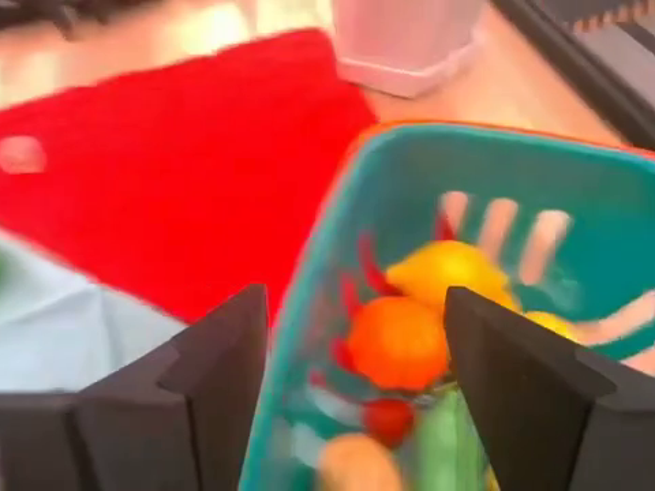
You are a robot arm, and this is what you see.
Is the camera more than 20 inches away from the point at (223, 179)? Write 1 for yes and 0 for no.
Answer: 0
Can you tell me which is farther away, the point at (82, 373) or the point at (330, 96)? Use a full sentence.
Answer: Between the point at (330, 96) and the point at (82, 373), the one that lies farther from the camera is the point at (330, 96).
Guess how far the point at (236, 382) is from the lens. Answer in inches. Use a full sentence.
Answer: The point at (236, 382) appears at a camera distance of 3.2 inches.
